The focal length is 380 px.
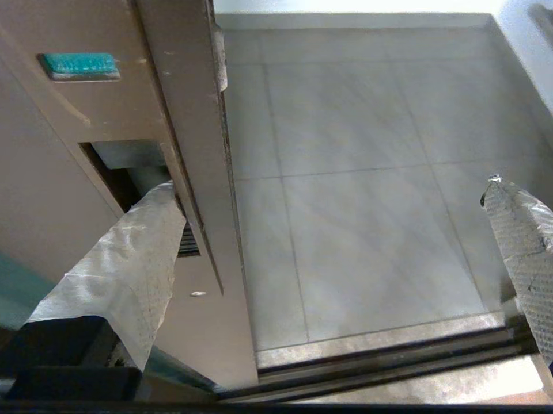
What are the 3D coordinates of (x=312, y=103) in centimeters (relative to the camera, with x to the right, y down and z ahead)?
(15.9, -44.7, 162.4)

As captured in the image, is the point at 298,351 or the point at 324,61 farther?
the point at 324,61

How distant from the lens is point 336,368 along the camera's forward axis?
45.00 inches

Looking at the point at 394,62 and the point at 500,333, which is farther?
the point at 394,62

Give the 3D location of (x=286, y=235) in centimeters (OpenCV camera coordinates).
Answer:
(3.7, 10.3, 135.8)

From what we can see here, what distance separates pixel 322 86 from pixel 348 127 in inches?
9.40

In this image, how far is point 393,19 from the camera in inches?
76.50

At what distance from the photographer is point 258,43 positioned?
1.770 metres

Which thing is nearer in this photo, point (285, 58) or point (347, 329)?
point (347, 329)

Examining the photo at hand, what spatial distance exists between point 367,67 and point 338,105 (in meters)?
0.281

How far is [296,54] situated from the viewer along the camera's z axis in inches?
68.33

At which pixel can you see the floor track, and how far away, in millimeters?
[386, 357], 1164 millimeters

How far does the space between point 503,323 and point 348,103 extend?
3.457 ft

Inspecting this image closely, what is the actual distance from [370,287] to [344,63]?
1048mm

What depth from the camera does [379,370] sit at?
3.724ft

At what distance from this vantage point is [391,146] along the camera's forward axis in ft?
5.068

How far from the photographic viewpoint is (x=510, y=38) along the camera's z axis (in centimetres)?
189.0

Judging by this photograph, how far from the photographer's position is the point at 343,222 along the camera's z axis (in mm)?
1390
